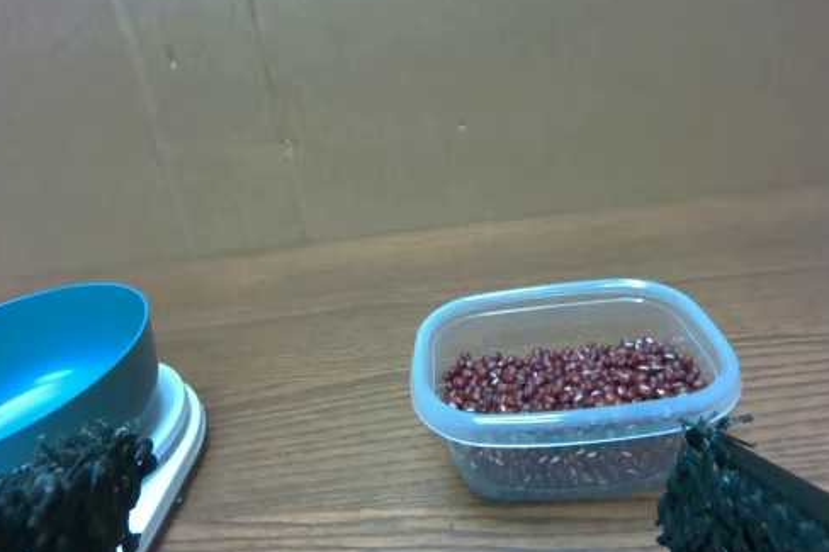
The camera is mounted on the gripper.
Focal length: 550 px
Q: the bowl @ column 590, row 452, width
[cm] Roughly is fine.
A: 15
